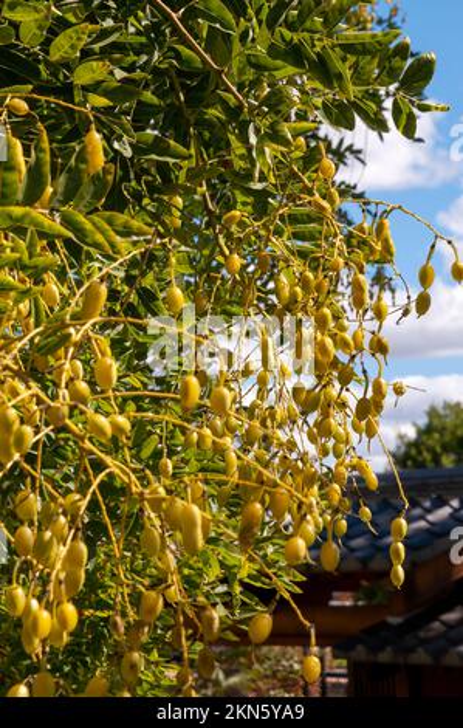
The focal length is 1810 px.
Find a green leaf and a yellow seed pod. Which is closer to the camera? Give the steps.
Green leaf: at (366, 41), depth ≈ 108.2 cm
Yellow seed pod: at (192, 528), depth ≈ 79.1 cm
Compare the depths: 79.1 < 108.2
Closer to the camera: yellow seed pod
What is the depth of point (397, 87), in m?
1.12
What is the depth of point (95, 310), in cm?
85.2
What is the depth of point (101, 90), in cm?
103.4
